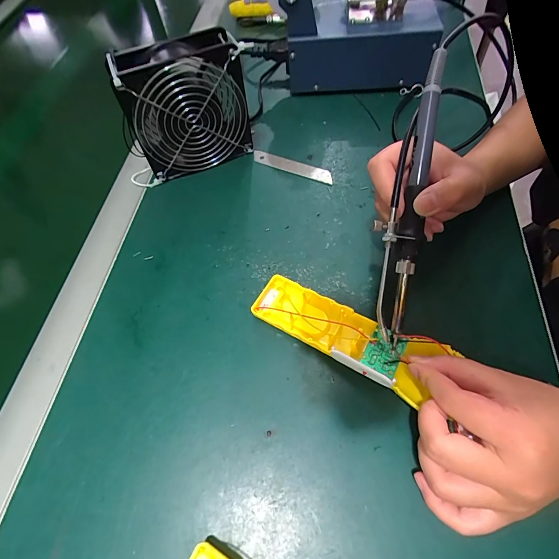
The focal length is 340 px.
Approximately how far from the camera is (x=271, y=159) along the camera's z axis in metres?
0.397

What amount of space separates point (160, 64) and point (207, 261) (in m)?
0.178

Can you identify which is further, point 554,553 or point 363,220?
point 363,220

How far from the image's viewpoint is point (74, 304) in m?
0.322

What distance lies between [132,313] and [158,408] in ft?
0.304

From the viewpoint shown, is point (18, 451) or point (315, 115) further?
point (315, 115)

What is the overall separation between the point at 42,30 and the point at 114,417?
131.3cm

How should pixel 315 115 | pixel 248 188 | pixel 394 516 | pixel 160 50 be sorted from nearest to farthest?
pixel 394 516 < pixel 160 50 < pixel 248 188 < pixel 315 115

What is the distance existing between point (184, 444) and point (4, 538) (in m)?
0.133

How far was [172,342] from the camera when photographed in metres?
0.299

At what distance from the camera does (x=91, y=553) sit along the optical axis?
227 mm

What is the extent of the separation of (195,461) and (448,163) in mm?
294

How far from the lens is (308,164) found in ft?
1.288

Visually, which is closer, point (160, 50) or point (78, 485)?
point (78, 485)

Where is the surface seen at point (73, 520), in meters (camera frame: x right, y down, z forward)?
(-0.145, 0.170, 0.236)

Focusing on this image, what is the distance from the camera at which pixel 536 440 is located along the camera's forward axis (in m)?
0.172

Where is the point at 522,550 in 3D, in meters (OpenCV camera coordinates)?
(0.153, 0.171, 0.211)

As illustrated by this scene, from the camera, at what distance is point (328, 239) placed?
0.338m

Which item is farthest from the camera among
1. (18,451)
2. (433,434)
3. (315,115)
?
(315,115)

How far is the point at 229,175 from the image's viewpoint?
0.399 meters

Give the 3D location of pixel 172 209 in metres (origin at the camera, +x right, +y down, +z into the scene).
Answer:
(-0.119, -0.078, 0.374)

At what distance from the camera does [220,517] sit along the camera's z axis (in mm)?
232

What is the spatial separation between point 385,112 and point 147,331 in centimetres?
37.4
